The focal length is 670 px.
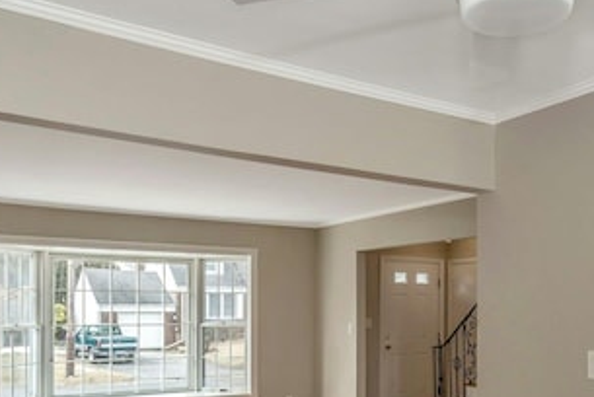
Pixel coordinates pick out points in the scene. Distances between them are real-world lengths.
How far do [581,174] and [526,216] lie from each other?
38 centimetres

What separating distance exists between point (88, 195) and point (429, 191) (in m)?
3.02

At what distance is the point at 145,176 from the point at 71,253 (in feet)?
7.67

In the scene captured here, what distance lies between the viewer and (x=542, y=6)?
1.41m

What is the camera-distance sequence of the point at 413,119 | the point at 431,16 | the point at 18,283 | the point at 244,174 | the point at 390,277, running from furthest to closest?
the point at 390,277, the point at 18,283, the point at 244,174, the point at 413,119, the point at 431,16

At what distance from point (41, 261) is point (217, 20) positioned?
5235 mm

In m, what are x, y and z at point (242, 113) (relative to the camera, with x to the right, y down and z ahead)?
(-0.20, -0.33, 2.78)

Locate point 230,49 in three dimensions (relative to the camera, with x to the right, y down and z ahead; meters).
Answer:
(-0.24, -0.57, 2.75)

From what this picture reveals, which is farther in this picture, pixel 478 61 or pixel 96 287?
pixel 96 287

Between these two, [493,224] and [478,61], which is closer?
[478,61]

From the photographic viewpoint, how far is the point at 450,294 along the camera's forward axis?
8762 millimetres

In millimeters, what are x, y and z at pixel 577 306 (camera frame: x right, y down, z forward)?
(1270, 483, 2835)

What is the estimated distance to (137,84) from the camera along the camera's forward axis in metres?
2.60

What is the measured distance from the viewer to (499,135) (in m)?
3.41

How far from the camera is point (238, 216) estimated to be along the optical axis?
7.55 m

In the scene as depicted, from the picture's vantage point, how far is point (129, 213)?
7.31 metres

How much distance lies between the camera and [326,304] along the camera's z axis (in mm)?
7900

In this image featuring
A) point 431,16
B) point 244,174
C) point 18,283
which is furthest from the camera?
point 18,283

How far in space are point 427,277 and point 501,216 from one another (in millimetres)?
5417

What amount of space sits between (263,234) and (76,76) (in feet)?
18.1

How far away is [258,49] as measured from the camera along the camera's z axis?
273 centimetres

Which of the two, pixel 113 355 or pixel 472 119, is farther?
pixel 113 355

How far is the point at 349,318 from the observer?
738 cm
